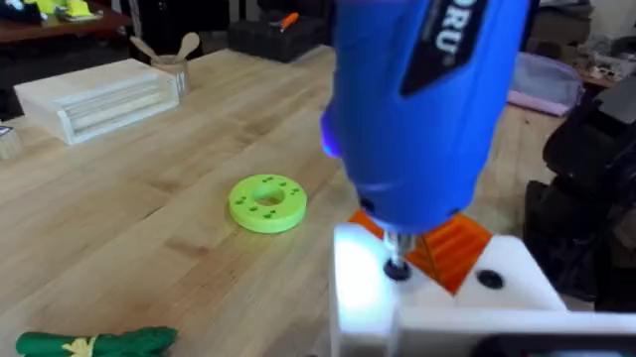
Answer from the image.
- How much distance separates the camera from the spot at (247, 125)? Roughly is fine.
- 60 centimeters
- Which is closer to the camera if you compare the spot at (162, 238) and the screw @ (397, 268)?
- the screw @ (397, 268)
- Estimate the depth separation of the spot at (483, 172) relative to the spot at (79, 328). Roughly is fine.
- 26 centimeters
- Using depth, how far is the screw @ (397, 268) from the spot at (517, 139)? Roughly is fine.
- 65 centimeters
- the spot at (517, 139) or the spot at (534, 219) nearer to camera
- the spot at (534, 219)
